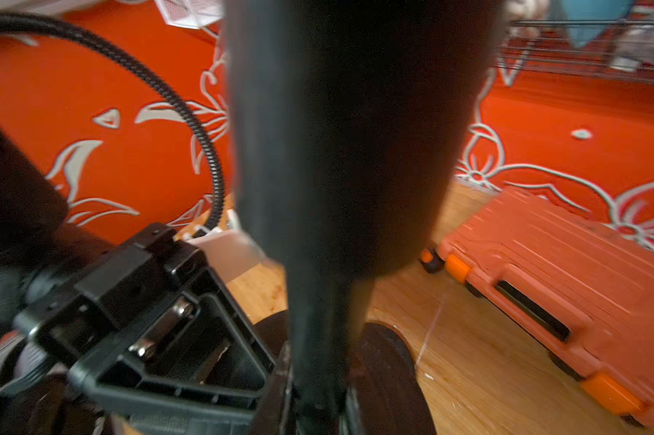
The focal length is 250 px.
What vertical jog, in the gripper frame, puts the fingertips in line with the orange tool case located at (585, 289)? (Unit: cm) Down by 13.3cm.
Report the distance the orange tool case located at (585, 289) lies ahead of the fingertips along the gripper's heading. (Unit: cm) Approximately 18.2cm.
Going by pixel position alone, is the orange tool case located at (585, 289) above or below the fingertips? Above.
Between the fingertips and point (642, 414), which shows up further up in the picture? The fingertips.
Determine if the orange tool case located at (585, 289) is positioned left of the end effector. No.
